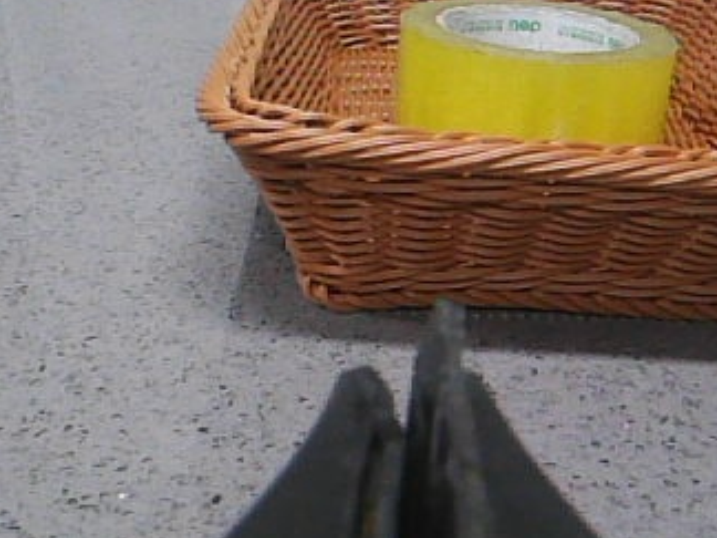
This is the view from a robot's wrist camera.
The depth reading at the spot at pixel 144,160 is 45.2 cm.
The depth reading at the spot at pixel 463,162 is 28.2 cm.
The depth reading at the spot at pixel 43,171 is 43.3 cm.
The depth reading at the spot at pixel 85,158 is 44.8 cm.
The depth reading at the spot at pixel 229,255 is 37.3 cm.
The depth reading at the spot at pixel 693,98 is 51.1 cm.
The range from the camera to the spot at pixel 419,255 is 31.8 cm.
